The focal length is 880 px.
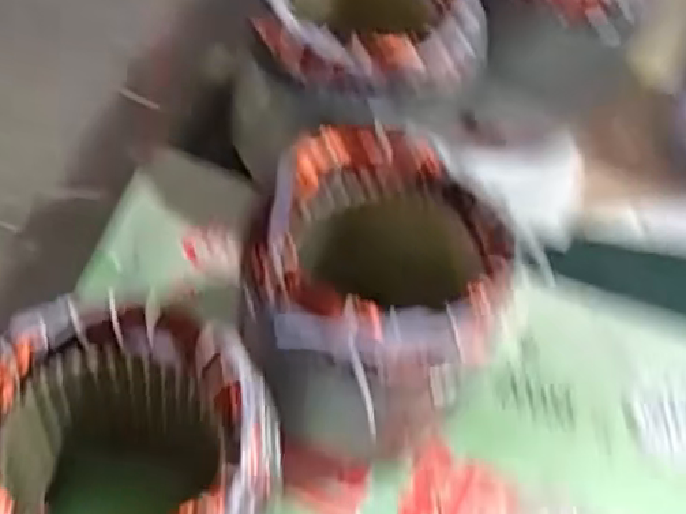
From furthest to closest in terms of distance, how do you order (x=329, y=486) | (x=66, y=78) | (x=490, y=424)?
1. (x=66, y=78)
2. (x=490, y=424)
3. (x=329, y=486)

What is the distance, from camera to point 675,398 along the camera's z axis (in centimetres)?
63.8

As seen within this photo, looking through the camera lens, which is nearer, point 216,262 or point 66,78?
point 216,262

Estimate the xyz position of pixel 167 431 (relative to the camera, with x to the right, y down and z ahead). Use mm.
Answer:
(-115, 114, 561)

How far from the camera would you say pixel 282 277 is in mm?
449

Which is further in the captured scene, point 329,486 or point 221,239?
point 221,239

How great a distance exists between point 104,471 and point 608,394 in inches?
13.82

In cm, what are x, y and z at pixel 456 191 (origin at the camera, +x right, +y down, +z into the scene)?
(6.3, -3.6, 51.1)

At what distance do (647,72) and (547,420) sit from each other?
0.292 m

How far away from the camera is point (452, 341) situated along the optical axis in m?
0.450

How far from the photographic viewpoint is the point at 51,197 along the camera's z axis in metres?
1.636

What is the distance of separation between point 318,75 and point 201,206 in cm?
16.2

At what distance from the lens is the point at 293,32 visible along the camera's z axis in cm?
55.5

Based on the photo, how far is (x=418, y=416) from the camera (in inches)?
22.15

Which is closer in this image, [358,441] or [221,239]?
[358,441]

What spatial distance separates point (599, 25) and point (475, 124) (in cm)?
13.0

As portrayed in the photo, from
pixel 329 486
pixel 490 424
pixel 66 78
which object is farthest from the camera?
pixel 66 78

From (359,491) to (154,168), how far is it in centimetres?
29.4

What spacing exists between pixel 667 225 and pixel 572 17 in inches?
8.02

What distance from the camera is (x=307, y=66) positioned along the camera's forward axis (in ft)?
1.843

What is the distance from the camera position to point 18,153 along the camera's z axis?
1817 millimetres

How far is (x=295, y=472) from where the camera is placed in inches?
21.55

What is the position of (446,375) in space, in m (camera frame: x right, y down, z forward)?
(0.053, 0.062, 0.463)
